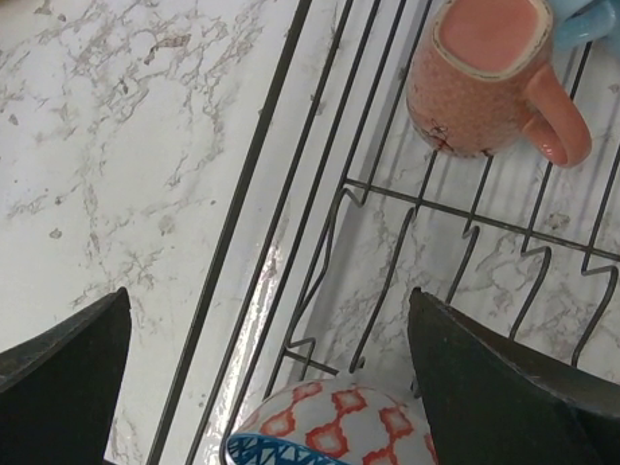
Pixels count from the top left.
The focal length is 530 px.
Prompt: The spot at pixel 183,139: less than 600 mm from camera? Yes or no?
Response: yes

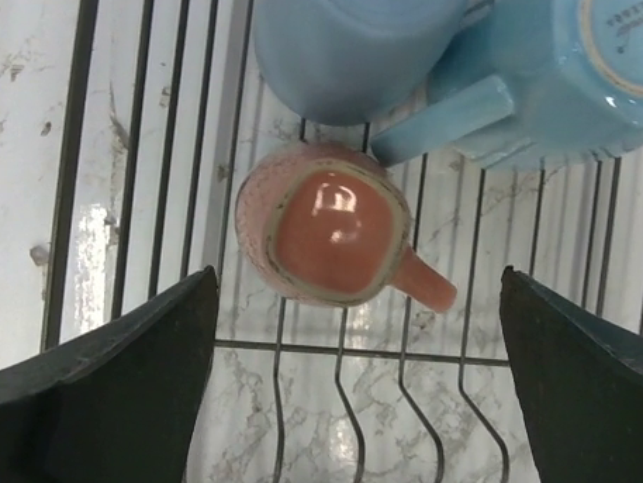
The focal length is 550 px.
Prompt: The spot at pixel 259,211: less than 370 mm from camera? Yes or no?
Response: yes

